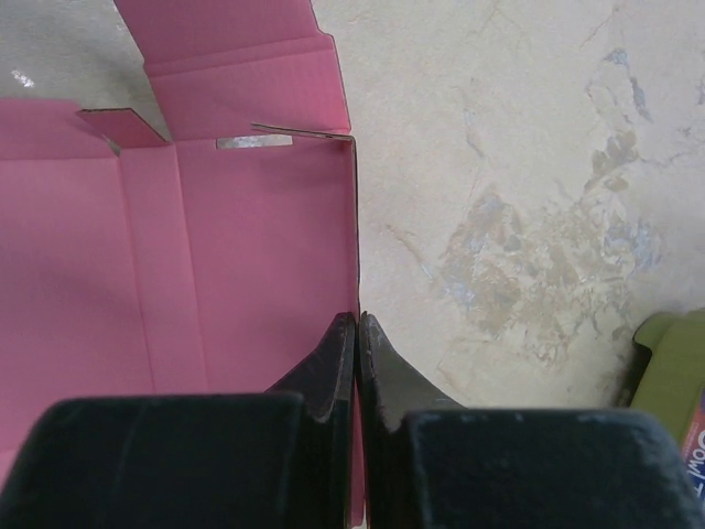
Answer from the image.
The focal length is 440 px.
Question: Between the point at column 487, row 449 and the point at column 247, row 30, which is at greater depth?
Answer: point at column 247, row 30

Question: Can you tell how far the point at column 43, row 206 is from the camera, in centimeters? Leave out the unit.
Answer: 16.8

Question: Along the viewing direction, how far away is the point at column 184, row 377, in centimeters? Leave out the unit.
Answer: 19.8

Question: Say how far the point at column 247, row 30 is from the point at column 329, row 271. [centimeters] Leave out the unit.
Answer: 8.6

Question: Along the viewing direction, how far away is the point at column 329, row 271, in centimeters? Leave out the unit.
Answer: 16.7

